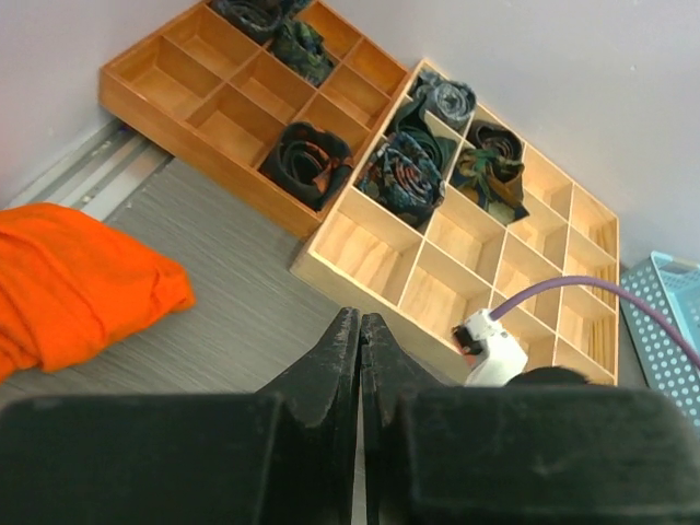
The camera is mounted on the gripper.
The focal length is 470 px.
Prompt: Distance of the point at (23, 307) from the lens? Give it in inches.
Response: The point at (23, 307) is at a depth of 12.7 inches.

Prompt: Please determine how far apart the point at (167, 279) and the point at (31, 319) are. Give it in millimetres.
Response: In the real scene, the point at (167, 279) and the point at (31, 319) are separated by 109 millimetres, point to point.

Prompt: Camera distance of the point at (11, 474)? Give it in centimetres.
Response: Along the camera's viewing axis, the point at (11, 474) is 3.2 centimetres out.

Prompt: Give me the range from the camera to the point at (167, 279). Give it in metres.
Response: The z-distance from the camera to the point at (167, 279) is 0.413 metres.

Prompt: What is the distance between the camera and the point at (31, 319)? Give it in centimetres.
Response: The point at (31, 319) sits 32.3 centimetres from the camera.

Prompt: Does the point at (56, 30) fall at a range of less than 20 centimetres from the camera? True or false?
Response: false

